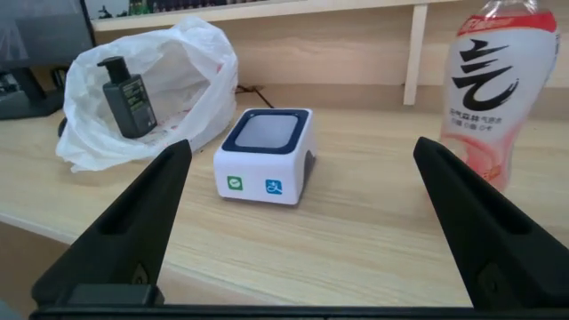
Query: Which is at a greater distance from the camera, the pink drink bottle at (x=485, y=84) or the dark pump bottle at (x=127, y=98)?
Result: The dark pump bottle
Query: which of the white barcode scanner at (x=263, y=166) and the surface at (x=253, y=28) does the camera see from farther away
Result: The surface at (x=253, y=28)
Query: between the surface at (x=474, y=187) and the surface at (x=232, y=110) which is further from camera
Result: The surface at (x=232, y=110)
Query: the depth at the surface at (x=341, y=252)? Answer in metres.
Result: 0.281 metres
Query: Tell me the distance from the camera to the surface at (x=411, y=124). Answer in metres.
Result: 0.464 metres
